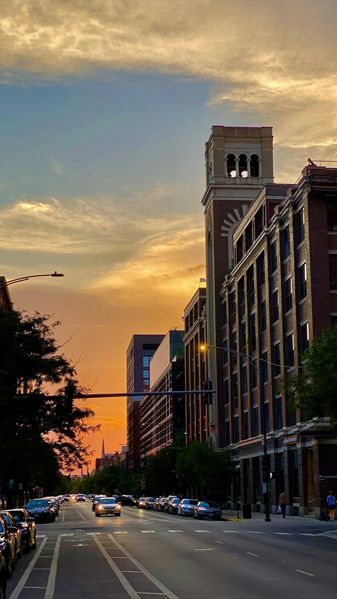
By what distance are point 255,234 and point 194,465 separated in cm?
2143

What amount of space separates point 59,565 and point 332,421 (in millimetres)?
14926

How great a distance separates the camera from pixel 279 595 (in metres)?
13.9

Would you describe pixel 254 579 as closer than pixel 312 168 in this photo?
Yes

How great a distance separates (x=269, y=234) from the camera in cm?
6311

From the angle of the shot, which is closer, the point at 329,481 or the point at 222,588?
the point at 222,588

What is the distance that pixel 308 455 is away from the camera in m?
53.2

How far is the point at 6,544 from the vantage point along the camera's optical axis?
17667 millimetres

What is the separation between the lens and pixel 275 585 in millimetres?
15394

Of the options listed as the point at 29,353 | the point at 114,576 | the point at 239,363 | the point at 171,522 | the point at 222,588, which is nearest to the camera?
the point at 222,588

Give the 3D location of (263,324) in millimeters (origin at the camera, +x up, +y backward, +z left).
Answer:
(-2086, -66454, -7970)

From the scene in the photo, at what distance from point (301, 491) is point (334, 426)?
72.8 feet

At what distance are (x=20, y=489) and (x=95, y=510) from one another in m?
8.67

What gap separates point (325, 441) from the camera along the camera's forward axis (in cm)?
5009

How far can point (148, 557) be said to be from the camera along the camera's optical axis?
72.7ft

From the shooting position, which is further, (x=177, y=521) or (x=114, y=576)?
(x=177, y=521)

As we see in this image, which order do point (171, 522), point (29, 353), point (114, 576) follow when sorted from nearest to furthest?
1. point (114, 576)
2. point (29, 353)
3. point (171, 522)

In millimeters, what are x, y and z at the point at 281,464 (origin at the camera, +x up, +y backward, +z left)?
(-12423, -59942, -8514)

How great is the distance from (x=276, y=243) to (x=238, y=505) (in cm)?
1994

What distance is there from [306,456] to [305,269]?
41.5 ft

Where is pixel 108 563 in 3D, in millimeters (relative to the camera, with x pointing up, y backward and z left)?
(-6920, -20831, 1572)

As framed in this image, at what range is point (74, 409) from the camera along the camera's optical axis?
2947 cm

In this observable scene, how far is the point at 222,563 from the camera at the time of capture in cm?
2003
